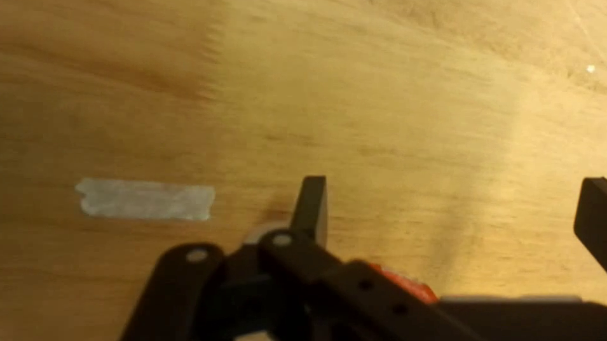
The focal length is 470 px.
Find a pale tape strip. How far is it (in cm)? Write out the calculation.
Position in the image: (146, 199)
Opposite edges: (143, 219), (145, 181)
Apparent size = √((145 - 143)² + (219 - 181)²) = 38 px
Physical size ≈ 1.3 cm
Depth = focal length · physical size / apparent size = 470 · 1.3 / 38 = 16.1 cm
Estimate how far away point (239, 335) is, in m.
0.12
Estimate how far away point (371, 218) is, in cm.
19.8
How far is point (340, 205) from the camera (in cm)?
19.0
